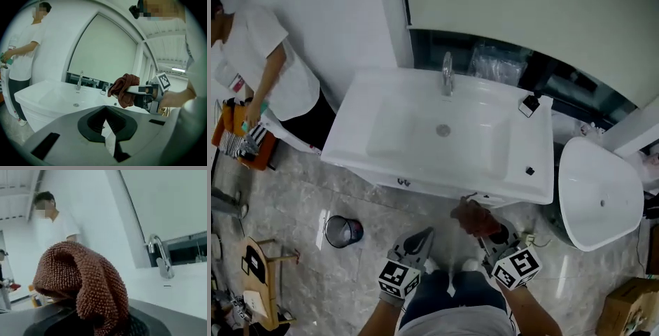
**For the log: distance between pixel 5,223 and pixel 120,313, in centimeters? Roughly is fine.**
461cm

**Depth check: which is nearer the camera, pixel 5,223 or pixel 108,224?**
pixel 108,224

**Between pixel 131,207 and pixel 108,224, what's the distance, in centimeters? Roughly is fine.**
25cm

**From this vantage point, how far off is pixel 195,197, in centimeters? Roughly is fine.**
53cm

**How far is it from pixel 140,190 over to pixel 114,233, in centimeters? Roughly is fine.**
40cm

